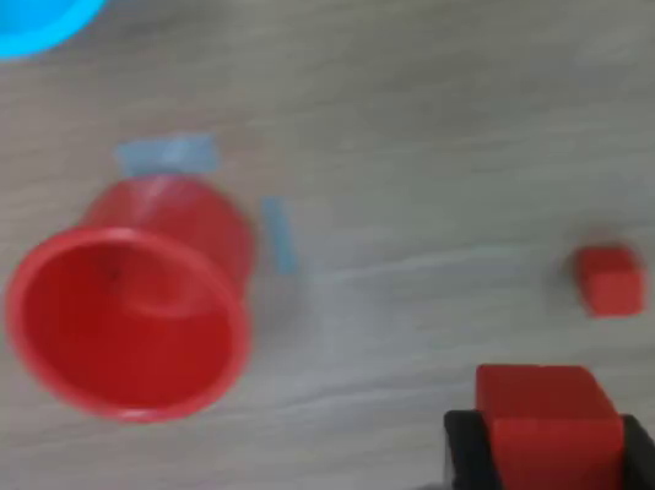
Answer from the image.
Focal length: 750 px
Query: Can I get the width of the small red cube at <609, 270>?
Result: 3.1 centimeters
